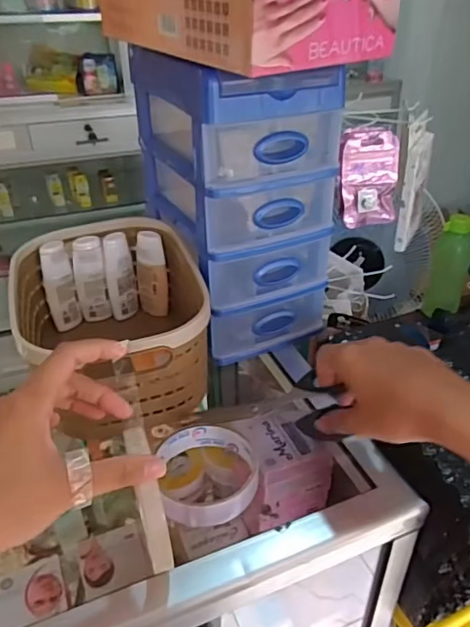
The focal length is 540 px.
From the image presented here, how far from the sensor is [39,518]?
266 millimetres

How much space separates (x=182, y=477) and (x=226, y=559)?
0.291 meters

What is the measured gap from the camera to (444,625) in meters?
0.483

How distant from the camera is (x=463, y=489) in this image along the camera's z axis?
0.383 m

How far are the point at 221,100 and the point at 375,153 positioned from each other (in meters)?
0.213

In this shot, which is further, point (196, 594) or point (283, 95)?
point (283, 95)

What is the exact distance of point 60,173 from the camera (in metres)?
1.723

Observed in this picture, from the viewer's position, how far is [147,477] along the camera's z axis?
0.310 metres

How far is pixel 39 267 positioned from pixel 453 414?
411 millimetres

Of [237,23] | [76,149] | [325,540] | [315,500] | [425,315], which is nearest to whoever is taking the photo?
[237,23]

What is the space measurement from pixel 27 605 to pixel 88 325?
0.951ft

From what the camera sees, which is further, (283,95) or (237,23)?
(283,95)

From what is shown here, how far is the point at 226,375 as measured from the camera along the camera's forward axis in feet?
2.464

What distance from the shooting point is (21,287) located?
1.703 ft

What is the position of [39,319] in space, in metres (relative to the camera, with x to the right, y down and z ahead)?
(-0.195, 0.007, 0.546)

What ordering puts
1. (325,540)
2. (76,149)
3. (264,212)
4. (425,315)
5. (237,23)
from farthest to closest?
(76,149), (425,315), (264,212), (325,540), (237,23)

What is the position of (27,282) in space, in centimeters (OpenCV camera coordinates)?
(-20.0, -2.9, 53.0)

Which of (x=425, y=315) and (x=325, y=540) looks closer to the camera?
(x=325, y=540)

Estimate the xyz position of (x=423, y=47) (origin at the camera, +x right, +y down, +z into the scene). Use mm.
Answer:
(735, -1031, 2116)

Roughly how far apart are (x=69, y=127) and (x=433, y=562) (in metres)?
1.551

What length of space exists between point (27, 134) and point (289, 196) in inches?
52.46

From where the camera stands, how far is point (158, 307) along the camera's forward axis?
592 mm

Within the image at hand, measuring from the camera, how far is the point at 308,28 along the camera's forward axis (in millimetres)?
357
